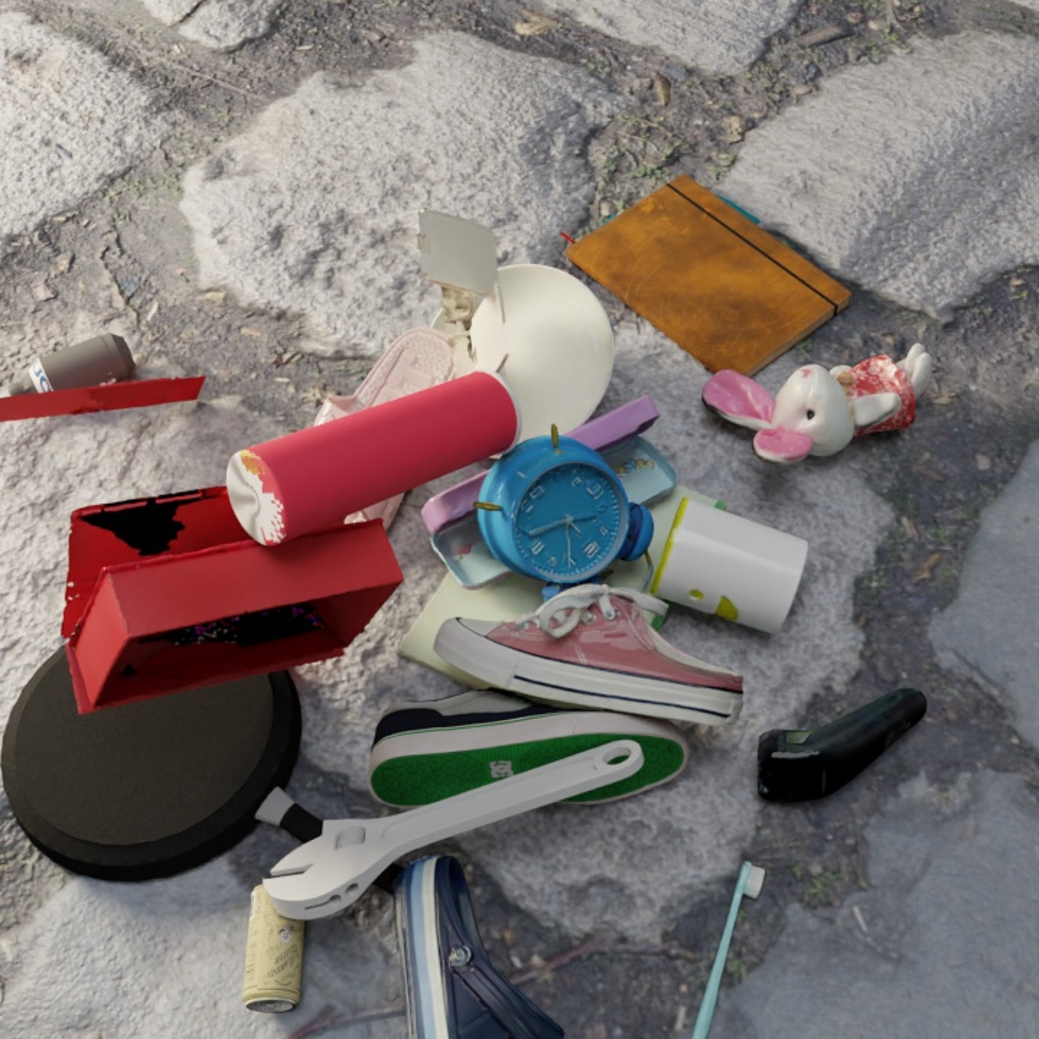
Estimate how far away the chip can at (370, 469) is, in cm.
95.2
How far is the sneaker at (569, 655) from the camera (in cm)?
98.5
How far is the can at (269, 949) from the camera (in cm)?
91.7
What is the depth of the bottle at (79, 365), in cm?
121.2
